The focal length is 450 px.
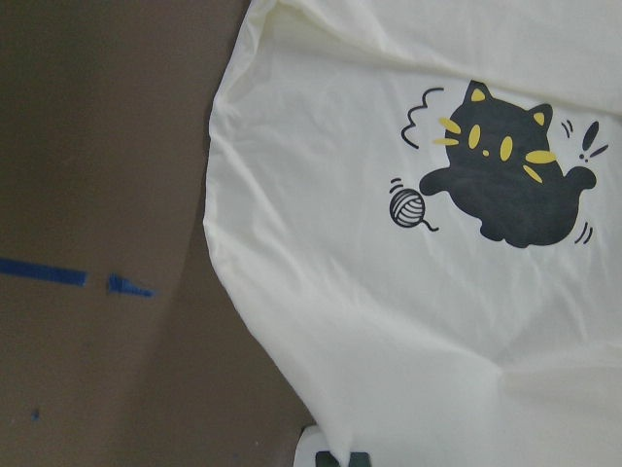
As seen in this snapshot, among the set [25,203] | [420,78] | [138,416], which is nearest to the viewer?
[25,203]

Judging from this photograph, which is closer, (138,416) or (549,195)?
(138,416)

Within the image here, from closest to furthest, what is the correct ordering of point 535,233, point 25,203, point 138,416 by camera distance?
point 25,203
point 138,416
point 535,233

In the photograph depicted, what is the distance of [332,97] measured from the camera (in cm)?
34.8

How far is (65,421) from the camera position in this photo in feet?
1.057

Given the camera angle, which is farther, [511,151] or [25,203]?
[511,151]

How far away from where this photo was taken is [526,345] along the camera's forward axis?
0.382m

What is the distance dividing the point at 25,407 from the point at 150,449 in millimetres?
92

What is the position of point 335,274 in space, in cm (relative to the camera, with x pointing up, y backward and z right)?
(-3.0, -35.3, 1.9)

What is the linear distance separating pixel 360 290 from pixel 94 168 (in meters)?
0.214

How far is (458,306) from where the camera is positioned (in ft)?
1.219

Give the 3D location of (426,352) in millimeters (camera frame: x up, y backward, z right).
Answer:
(-90, -351, 89)

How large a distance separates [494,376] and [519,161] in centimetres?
18.0

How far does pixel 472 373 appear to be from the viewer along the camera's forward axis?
0.359m

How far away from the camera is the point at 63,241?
1.034 feet

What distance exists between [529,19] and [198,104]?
27.8 cm

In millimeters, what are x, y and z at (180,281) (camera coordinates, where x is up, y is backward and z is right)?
(-33, -333, -97)

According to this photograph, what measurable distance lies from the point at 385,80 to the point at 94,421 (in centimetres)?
33.6

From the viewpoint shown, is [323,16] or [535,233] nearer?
[323,16]

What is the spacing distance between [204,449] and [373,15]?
1.175ft

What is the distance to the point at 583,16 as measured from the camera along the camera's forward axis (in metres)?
0.383

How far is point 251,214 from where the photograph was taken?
340 mm

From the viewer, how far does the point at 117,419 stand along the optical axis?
1.081 ft
